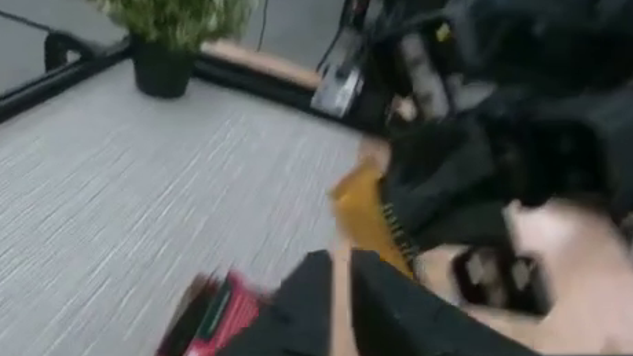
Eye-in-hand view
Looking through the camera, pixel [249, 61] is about 27.9 inches away.
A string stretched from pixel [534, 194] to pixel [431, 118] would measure 2.7 inches.
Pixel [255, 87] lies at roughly 25.1 inches from the camera.
